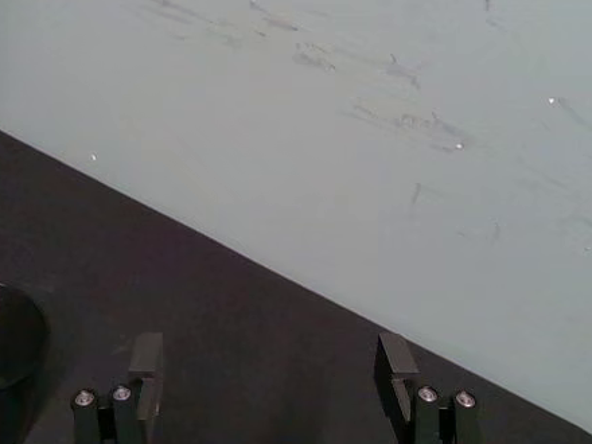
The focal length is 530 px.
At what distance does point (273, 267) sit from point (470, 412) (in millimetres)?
296

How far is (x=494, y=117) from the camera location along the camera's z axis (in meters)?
0.358

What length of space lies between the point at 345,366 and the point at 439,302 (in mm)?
97

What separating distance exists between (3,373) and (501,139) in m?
0.328

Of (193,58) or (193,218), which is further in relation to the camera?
(193,218)

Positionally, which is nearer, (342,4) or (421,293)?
(342,4)

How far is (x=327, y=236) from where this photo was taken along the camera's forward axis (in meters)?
0.420

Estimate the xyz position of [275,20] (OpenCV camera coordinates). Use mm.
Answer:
(-15, -141, 364)

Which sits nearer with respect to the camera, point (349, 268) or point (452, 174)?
point (452, 174)

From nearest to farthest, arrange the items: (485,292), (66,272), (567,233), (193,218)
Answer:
1. (66,272)
2. (567,233)
3. (485,292)
4. (193,218)

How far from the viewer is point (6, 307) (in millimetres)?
237

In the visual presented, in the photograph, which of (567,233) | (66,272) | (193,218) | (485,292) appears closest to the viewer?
(66,272)

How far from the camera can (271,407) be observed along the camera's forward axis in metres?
0.318

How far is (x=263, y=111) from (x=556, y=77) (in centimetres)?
19.5

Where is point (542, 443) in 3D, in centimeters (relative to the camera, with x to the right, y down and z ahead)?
(17.2, 15.5, 39.4)

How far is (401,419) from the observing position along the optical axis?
0.159 meters

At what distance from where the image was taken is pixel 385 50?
0.356 m

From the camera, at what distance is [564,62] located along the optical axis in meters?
0.336

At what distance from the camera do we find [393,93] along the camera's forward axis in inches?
14.41

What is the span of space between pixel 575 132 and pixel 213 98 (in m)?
0.249

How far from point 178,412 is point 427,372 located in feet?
0.663

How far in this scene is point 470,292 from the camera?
16.22 inches

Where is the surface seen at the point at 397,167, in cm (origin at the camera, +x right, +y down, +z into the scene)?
(7.2, -4.0, 38.6)
